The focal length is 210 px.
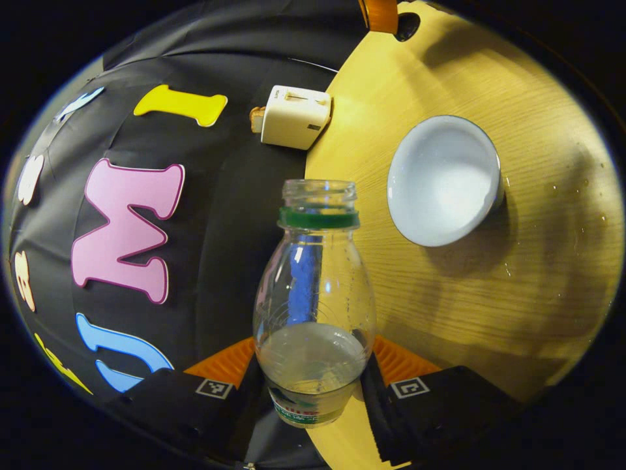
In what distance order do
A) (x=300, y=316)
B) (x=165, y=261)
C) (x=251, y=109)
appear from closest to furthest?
1. (x=300, y=316)
2. (x=165, y=261)
3. (x=251, y=109)

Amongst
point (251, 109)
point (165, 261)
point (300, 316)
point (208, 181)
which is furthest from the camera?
point (251, 109)

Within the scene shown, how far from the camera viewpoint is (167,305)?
0.37 metres

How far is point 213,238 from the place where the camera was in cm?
45.4

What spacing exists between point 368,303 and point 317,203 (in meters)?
0.06

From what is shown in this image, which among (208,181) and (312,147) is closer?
(208,181)

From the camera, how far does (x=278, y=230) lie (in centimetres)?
53.9

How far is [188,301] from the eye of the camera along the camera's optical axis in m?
0.40

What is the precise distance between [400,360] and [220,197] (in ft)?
1.68

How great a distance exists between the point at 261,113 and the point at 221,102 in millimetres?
204

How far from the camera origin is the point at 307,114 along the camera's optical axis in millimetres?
424

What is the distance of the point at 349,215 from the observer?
8.3cm

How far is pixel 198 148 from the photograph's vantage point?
0.46 m

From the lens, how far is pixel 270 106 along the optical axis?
0.40 metres

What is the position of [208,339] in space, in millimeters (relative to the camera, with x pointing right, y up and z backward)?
(-252, -286, -400)

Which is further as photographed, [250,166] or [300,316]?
[250,166]

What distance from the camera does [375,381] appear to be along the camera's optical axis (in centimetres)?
6.8

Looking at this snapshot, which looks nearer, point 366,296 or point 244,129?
point 366,296

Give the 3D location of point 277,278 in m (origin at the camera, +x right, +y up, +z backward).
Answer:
(-0.015, -0.020, -0.083)

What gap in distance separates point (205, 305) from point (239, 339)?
130 mm

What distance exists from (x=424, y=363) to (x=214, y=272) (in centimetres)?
46.5

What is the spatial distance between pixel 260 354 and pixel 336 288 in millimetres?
56

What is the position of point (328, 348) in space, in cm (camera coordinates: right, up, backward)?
(0.7, -5.5, -7.7)
